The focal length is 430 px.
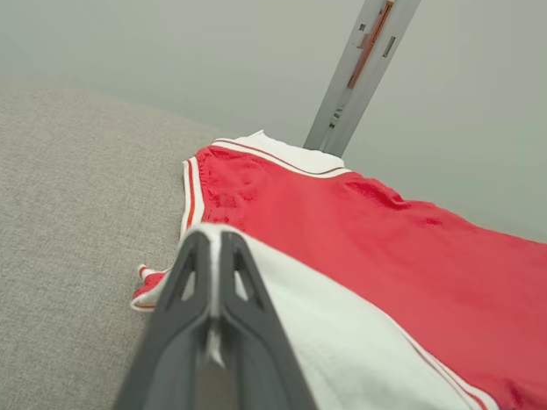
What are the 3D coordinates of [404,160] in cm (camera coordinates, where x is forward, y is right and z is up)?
(89.2, 25.1, 8.7)

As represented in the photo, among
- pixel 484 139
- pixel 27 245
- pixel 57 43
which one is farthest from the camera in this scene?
pixel 484 139

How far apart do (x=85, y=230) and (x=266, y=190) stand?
0.570 feet

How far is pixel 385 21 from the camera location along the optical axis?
2.530ft

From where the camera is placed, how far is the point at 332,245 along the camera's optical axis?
35.5 cm

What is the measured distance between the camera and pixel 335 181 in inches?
18.09

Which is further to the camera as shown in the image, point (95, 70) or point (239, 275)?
point (95, 70)

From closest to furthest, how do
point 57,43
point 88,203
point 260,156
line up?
1. point 88,203
2. point 260,156
3. point 57,43

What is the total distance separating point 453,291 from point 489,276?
61mm

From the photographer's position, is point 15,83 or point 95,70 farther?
point 95,70

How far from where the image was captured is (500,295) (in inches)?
15.27

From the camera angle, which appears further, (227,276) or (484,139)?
(484,139)

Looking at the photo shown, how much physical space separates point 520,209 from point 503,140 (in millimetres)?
165

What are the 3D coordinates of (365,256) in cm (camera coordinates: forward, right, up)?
(36.6, 7.4, -4.3)

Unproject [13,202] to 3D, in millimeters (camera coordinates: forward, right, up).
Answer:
(276, -182, 3)

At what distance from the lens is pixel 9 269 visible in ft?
0.753

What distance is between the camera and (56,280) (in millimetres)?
236

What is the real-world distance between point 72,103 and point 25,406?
356 mm

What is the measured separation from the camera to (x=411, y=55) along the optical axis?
0.797 metres

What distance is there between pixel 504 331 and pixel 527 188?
27.03 inches

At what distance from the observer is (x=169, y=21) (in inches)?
29.64

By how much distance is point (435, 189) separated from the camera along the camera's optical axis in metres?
0.923

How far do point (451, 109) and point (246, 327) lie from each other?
2.814 feet
